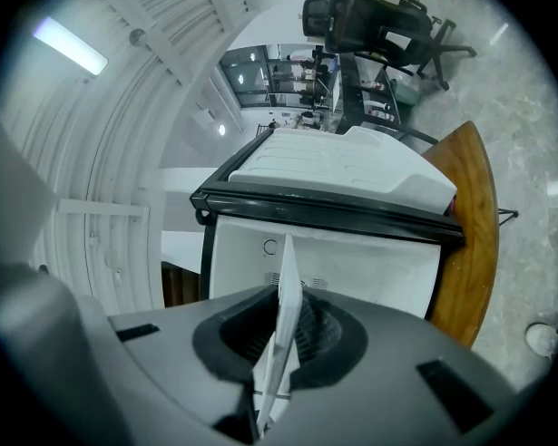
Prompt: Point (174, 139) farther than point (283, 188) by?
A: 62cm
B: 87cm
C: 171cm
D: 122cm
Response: D

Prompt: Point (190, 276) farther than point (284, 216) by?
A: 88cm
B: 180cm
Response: B

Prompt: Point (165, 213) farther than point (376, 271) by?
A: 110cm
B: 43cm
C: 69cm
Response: A

